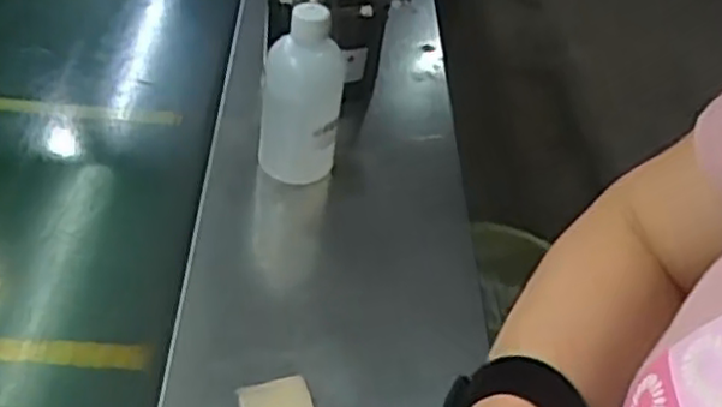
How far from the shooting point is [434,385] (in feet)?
2.290

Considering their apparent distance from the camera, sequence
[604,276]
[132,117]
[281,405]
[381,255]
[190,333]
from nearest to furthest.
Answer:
[604,276] → [281,405] → [190,333] → [381,255] → [132,117]

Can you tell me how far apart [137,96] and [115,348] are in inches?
17.76

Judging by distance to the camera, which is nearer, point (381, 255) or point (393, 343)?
point (393, 343)

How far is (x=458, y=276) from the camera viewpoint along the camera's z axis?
2.654 ft

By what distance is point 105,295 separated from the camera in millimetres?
813

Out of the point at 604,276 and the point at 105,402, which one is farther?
the point at 105,402

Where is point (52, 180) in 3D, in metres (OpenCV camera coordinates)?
(-0.412, -0.031, 1.137)

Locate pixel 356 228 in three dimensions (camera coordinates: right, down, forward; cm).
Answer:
(-0.5, 2.6, 87.4)

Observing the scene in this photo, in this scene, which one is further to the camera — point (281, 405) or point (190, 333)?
point (190, 333)

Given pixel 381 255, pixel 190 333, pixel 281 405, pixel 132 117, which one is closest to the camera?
pixel 281 405

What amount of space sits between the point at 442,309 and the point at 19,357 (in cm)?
36.3

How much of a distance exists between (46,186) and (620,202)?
0.893m

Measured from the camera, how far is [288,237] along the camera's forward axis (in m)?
0.924

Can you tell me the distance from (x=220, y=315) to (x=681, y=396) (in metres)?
0.544

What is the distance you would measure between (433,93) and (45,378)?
2.143 ft

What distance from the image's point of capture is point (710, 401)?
27.8cm

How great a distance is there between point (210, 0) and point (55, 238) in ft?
2.173

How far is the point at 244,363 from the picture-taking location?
0.710 metres

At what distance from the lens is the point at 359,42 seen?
107.4 centimetres

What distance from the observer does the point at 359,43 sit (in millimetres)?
1075

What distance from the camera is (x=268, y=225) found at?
0.917 metres

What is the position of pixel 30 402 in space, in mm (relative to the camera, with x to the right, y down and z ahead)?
(-267, 161, 685)
